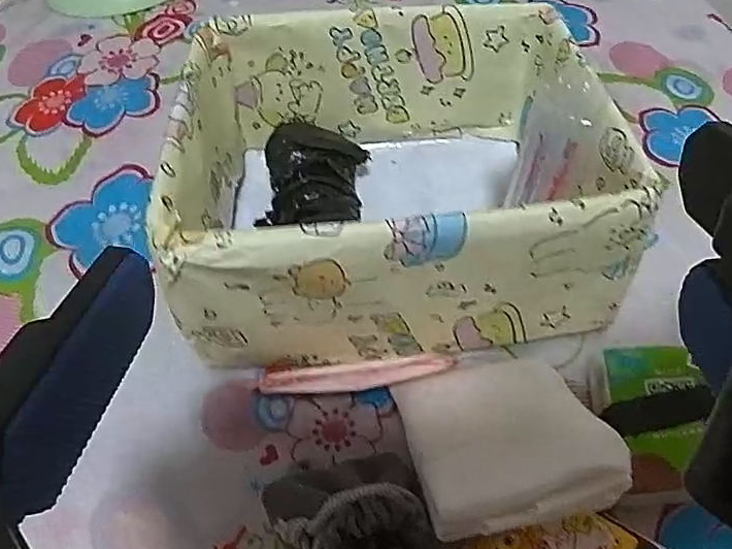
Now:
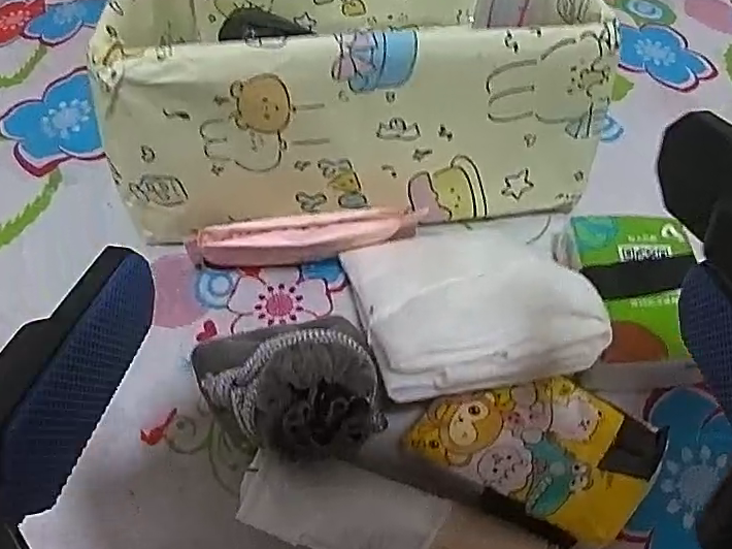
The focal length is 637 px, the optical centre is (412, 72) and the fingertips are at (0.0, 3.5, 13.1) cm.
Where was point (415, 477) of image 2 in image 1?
out of view
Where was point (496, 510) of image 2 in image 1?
out of view
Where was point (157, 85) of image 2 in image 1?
[218, 268]
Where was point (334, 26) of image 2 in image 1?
[378, 138]
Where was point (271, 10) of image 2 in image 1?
[315, 121]
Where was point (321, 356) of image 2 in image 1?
[379, 512]
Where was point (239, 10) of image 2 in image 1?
[285, 123]
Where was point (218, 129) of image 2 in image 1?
[276, 296]
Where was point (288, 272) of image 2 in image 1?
[341, 399]
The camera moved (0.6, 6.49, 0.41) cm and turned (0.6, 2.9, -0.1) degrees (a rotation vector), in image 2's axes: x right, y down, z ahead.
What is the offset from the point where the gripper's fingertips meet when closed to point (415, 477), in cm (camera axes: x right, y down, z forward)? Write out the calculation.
In image 1: out of view, so can't triangulate
Estimated depth ≈ 17.2 cm
Right of the camera ≈ 0.1 cm
Down from the camera ≈ 12.8 cm
Offset = (right, down, depth) − fingertips = (0.1, 12.8, 17.2) − (0.0, 3.5, 13.1) = (0.1, 9.3, 4.1) cm
Would closing now pinch that exact spot? no
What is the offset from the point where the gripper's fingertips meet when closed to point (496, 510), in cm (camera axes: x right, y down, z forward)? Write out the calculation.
In image 1: out of view, so can't triangulate
Estimated depth ≈ 15.5 cm
Right of the camera ≈ 2.5 cm
Down from the camera ≈ 13.0 cm
Offset = (right, down, depth) − fingertips = (2.5, 13.0, 15.5) − (0.0, 3.5, 13.1) = (2.5, 9.5, 2.4) cm
Would closing now pinch that exact spot? no
